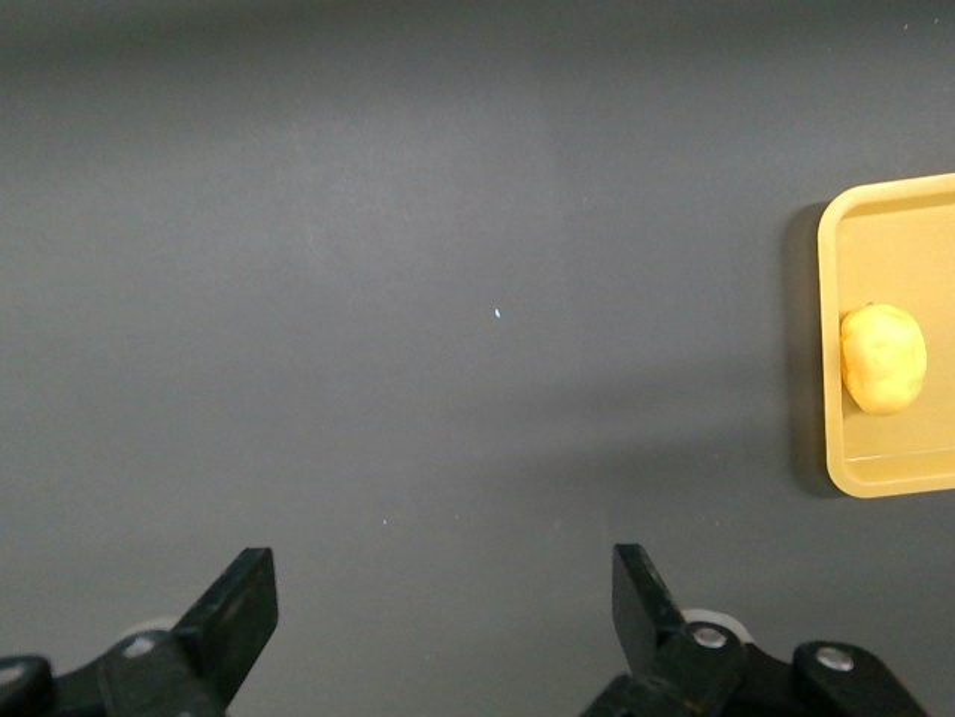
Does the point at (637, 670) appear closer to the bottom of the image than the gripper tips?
Yes.
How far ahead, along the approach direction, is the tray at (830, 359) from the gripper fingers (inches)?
Approximately 12.7 in.
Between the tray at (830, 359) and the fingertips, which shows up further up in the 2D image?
The tray at (830, 359).
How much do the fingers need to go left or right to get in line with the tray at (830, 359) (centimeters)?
Right 30.3 cm.
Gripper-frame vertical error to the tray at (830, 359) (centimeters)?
Up 3.9 cm.
